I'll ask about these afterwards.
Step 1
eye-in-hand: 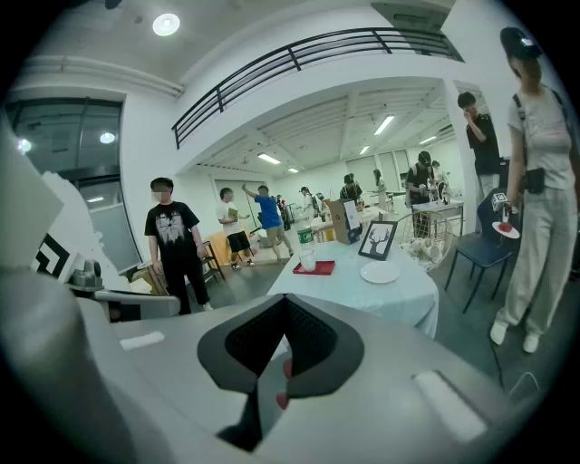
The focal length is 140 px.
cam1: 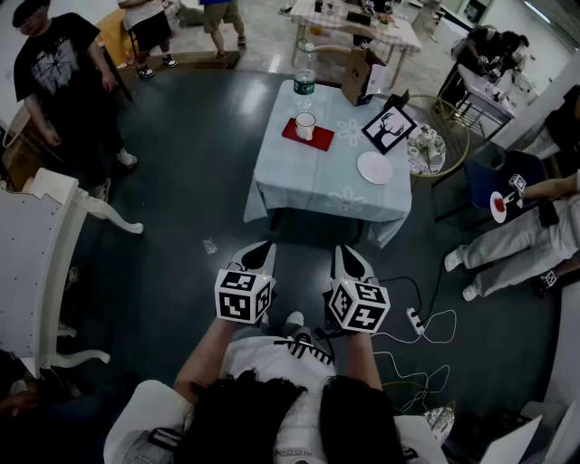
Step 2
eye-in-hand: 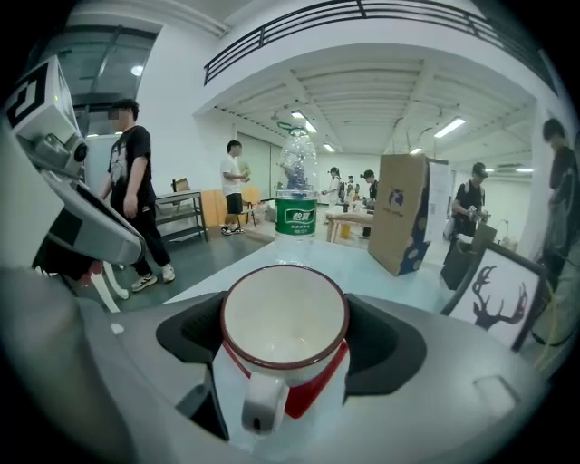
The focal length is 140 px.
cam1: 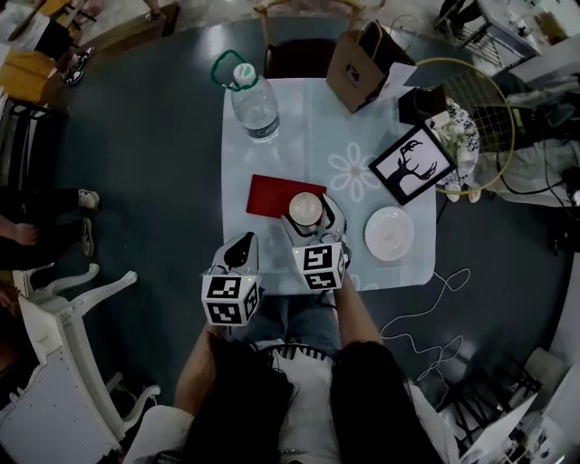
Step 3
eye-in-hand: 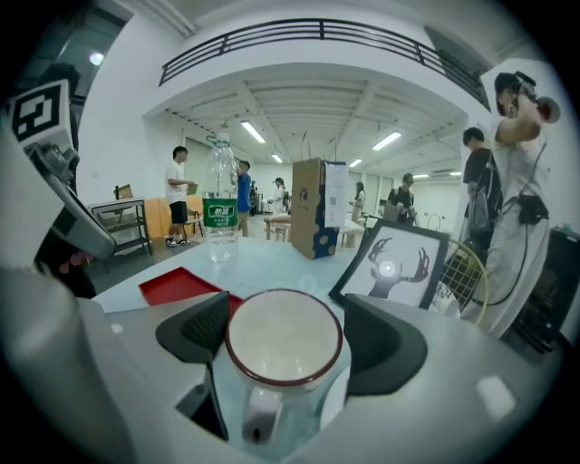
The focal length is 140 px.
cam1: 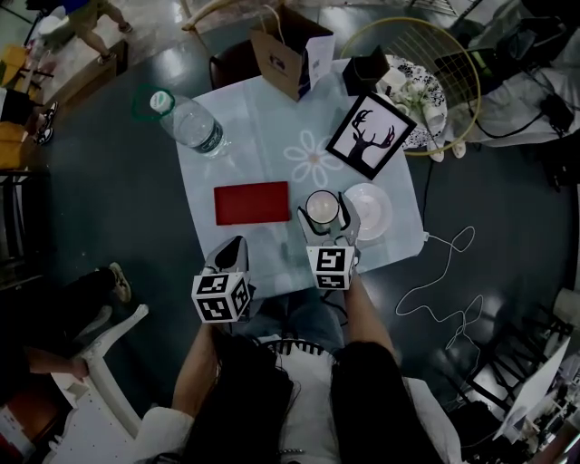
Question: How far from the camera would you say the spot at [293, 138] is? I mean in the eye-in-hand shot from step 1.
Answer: about 3.23 metres

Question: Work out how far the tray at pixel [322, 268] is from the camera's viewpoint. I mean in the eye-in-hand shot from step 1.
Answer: about 0.63 metres

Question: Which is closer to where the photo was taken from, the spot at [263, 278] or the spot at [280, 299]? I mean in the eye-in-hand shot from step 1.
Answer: the spot at [280, 299]

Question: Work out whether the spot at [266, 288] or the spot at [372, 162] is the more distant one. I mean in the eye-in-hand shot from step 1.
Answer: the spot at [372, 162]

